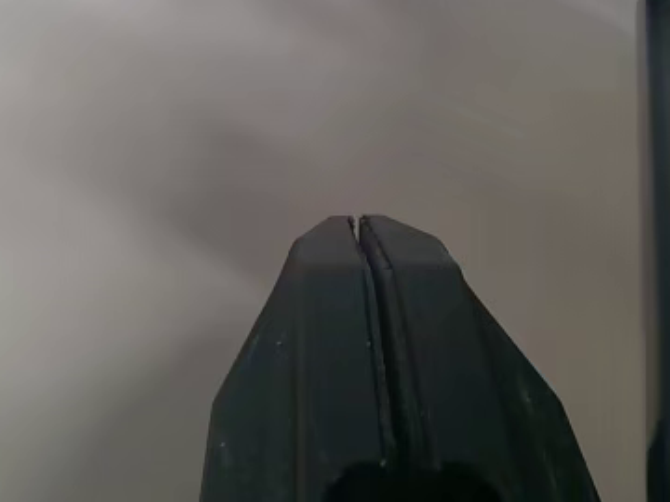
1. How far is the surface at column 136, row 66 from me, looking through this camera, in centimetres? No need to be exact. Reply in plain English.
Relative to the camera, the surface at column 136, row 66 sits at a depth of 13 centimetres.
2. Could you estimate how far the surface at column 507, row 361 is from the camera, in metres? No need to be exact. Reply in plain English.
Relative to the camera, the surface at column 507, row 361 sits at a depth of 0.07 metres.
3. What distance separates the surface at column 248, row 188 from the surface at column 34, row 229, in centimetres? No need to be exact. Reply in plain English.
The actual distance between the surface at column 248, row 188 and the surface at column 34, row 229 is close to 3 centimetres.
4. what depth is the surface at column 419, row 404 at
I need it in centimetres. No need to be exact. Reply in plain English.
From where the picture was taken, the surface at column 419, row 404 is about 6 centimetres away.
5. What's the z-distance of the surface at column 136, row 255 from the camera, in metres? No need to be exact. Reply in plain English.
Seen from the camera, the surface at column 136, row 255 lies at a depth of 0.10 metres.
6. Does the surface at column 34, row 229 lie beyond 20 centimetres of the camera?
no
